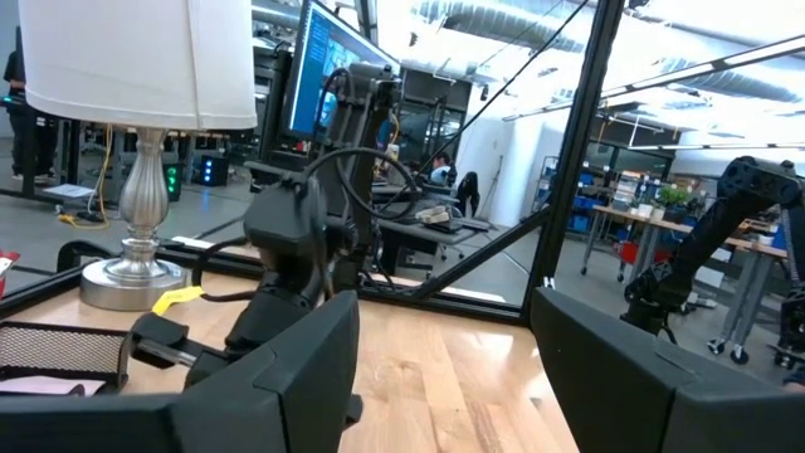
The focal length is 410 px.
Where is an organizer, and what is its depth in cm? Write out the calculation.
Position in the image: (45, 350)
Edge pixels: (61, 378), (66, 327)
Size in the image = √((66 - 61)² + (378 - 327)²) = 51 px
Physical size ≈ 4.8 cm
Distance = focal length × physical size / size in the image = 410 × 4.8 / 51 = 38.6 cm
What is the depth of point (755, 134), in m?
4.527
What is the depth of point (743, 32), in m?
3.486
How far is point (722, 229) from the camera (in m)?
0.675
